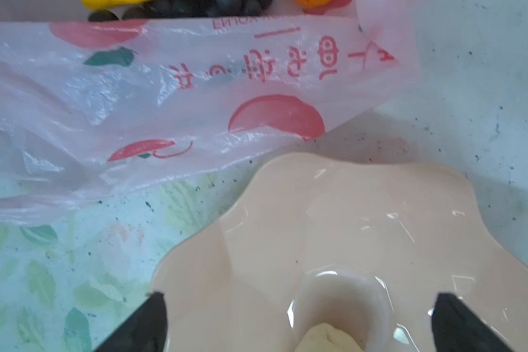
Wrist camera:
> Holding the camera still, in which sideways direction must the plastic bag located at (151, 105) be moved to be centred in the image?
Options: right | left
right
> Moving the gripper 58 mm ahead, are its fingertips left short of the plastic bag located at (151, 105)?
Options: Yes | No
Yes
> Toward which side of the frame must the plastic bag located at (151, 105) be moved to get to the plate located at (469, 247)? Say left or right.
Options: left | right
right
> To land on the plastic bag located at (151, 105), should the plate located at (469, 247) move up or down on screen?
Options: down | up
up
